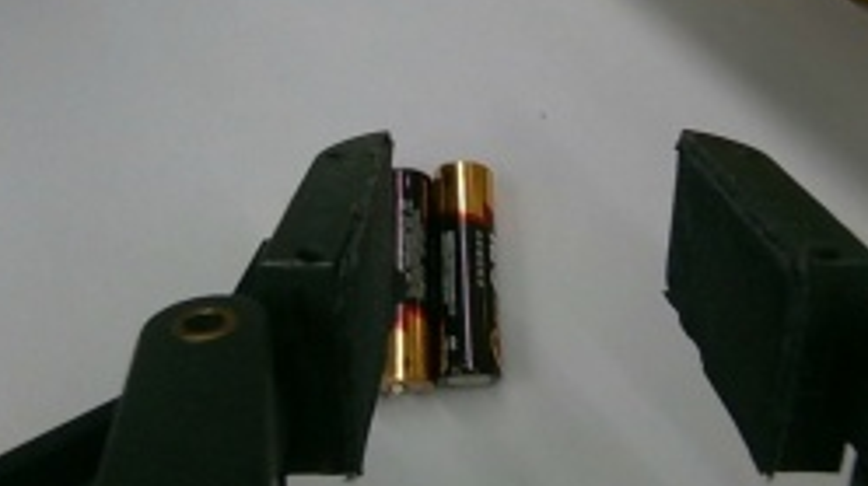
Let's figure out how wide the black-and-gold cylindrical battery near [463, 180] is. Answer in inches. 0.5
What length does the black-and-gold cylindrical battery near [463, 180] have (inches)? 1.9
